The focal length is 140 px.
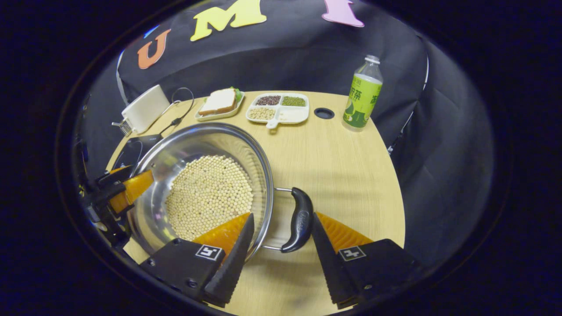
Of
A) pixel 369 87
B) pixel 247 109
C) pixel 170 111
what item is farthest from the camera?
pixel 170 111

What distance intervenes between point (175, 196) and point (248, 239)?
0.655ft

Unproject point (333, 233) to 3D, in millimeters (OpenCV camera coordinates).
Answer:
(42, 67, 96)

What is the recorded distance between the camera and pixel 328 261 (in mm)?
69

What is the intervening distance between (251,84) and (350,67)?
0.44 meters

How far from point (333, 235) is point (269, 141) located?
249 mm

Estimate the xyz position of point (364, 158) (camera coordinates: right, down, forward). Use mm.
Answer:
(171, -7, 257)

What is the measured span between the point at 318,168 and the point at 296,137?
0.318 feet

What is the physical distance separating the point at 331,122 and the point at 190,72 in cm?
68.1

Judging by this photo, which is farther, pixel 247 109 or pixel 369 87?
pixel 247 109

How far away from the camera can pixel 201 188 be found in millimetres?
219

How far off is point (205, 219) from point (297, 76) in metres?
0.62

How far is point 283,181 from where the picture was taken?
239 millimetres

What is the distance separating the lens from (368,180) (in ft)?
0.74

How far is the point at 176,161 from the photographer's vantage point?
22.7 cm

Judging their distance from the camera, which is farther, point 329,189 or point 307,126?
point 307,126

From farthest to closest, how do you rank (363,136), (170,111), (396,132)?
(396,132)
(170,111)
(363,136)

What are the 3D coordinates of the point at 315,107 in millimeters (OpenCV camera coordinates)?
(100, -181, 379)

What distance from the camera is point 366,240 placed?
7.6 centimetres

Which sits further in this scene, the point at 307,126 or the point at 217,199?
the point at 307,126

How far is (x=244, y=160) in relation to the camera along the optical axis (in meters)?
0.22

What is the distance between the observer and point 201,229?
0.17 metres

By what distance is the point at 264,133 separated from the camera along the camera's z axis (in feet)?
1.04
